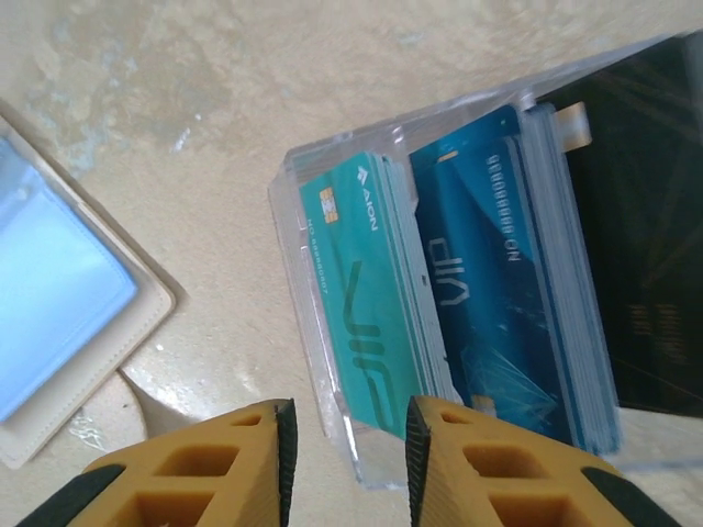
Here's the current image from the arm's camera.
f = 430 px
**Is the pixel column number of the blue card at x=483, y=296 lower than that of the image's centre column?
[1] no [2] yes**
1

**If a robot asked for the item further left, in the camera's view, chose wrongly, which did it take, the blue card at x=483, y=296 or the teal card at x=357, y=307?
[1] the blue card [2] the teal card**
1

